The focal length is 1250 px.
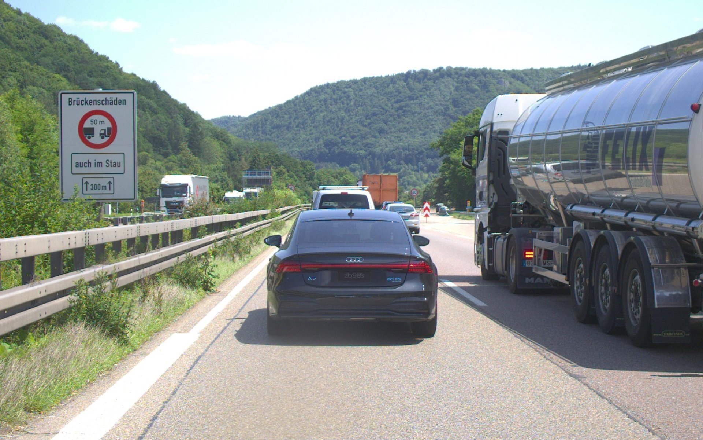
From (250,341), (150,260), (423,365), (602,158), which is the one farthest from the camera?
(150,260)

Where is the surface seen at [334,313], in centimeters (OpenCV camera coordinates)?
(-15, 97, 1252)

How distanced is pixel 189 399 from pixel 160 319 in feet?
17.4

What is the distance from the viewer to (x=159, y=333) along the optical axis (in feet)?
45.5

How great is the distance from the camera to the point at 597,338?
46.4ft

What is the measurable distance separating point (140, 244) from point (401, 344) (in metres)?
6.89

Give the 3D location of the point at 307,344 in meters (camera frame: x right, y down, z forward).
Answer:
(-0.44, 1.34, 13.18)

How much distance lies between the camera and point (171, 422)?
8.65 m

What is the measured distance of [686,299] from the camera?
477 inches

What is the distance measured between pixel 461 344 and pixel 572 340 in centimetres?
133

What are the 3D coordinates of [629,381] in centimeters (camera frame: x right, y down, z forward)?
(240, 141, 1073)

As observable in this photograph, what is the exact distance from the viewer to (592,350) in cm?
1301

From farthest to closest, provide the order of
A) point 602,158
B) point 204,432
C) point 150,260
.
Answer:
point 150,260 → point 602,158 → point 204,432

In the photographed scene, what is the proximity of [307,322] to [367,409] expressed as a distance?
338 centimetres

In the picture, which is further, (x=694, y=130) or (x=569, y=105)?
(x=569, y=105)

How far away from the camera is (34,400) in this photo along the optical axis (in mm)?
8777

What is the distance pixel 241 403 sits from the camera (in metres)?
9.34

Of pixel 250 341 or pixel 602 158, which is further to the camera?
pixel 602 158

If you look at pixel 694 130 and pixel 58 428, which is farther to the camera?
pixel 694 130

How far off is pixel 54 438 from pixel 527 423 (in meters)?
3.21

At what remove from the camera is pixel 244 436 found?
807 centimetres

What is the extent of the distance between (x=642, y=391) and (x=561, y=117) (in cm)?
941

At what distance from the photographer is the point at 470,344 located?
44.0 feet
